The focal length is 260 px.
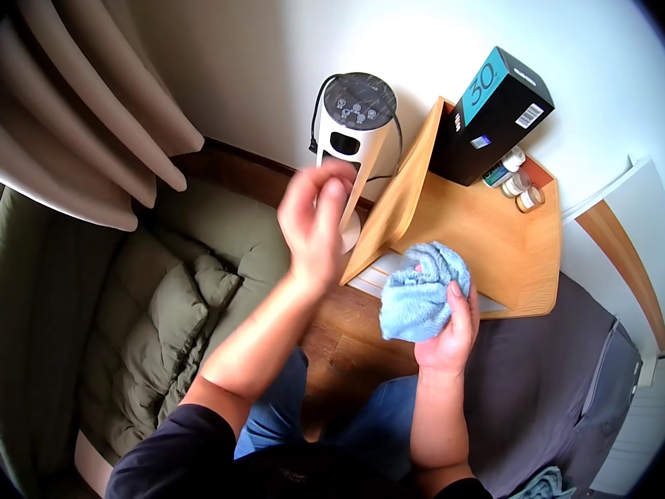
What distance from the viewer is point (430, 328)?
27.2 centimetres

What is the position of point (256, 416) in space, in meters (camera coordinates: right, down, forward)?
(-0.125, 0.283, 0.353)

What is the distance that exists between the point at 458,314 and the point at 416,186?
0.564ft

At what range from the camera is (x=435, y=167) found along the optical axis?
1.401 feet

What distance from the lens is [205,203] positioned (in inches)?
28.90

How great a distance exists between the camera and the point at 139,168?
0.513 m

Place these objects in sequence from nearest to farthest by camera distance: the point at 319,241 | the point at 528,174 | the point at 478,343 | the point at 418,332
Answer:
the point at 319,241
the point at 418,332
the point at 528,174
the point at 478,343

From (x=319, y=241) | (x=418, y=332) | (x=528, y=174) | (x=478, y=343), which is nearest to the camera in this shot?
(x=319, y=241)

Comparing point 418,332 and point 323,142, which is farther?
point 323,142

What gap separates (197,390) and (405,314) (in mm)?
283

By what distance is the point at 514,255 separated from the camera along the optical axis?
1.357ft

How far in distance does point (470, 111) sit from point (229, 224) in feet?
2.154

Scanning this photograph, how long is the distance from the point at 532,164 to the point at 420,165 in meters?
0.301

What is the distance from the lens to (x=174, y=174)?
516 mm

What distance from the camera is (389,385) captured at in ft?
1.721

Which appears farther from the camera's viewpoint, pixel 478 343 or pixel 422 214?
pixel 478 343

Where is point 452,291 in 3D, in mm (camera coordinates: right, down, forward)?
(133, 47, 260)

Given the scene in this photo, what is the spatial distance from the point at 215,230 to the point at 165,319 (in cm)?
29.8

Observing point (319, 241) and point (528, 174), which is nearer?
point (319, 241)

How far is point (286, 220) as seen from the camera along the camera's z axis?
0.250 metres

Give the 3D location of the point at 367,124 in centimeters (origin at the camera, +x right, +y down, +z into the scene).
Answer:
(5.5, -19.0, 35.4)

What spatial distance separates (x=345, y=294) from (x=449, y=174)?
0.541 m

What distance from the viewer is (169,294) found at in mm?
584
